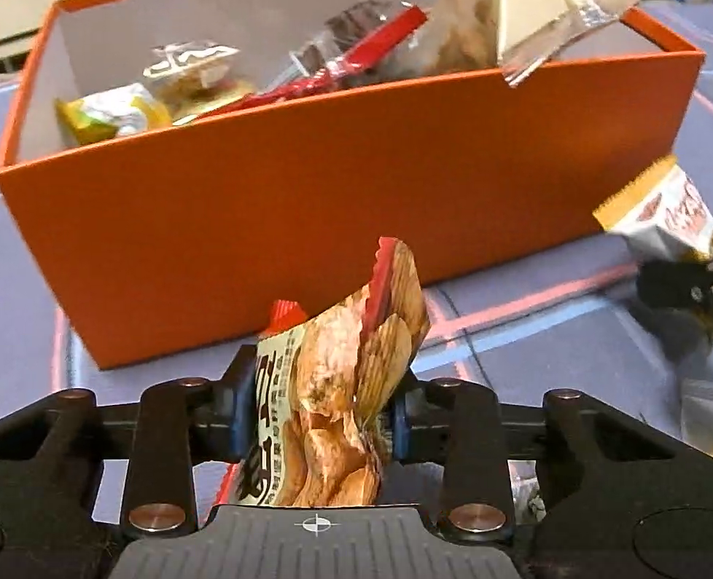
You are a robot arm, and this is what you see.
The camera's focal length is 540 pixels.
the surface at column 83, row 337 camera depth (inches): 7
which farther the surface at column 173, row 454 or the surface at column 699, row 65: surface at column 699, row 65
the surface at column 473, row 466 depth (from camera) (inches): 3
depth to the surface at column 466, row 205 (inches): 8
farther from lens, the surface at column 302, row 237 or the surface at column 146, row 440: surface at column 302, row 237
